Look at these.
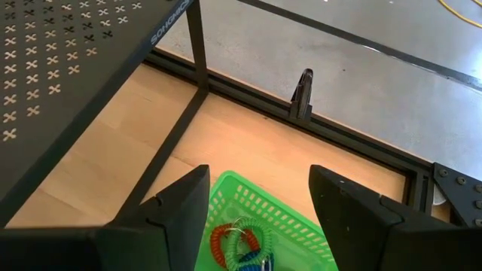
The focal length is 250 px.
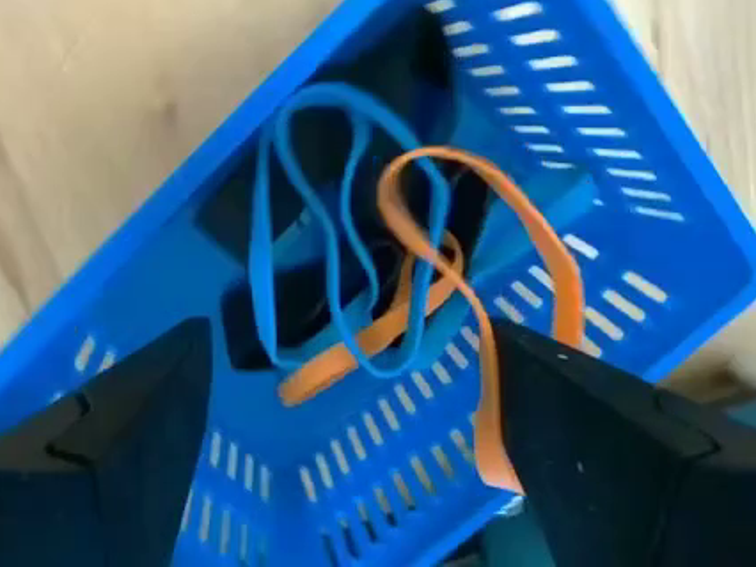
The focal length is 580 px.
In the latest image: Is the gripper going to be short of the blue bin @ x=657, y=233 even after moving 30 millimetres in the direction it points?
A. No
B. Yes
B

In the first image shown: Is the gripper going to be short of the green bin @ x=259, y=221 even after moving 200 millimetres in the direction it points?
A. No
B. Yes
A

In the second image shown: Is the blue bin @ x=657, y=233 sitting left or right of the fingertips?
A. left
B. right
B

